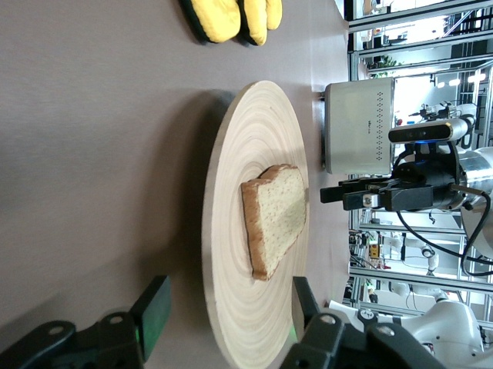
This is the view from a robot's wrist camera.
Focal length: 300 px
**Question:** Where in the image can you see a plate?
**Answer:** [236, 193]

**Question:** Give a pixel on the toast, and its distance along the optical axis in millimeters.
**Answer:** [277, 216], 364 millimeters

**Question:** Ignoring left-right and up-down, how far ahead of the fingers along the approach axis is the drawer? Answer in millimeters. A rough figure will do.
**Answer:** Drawer not found.

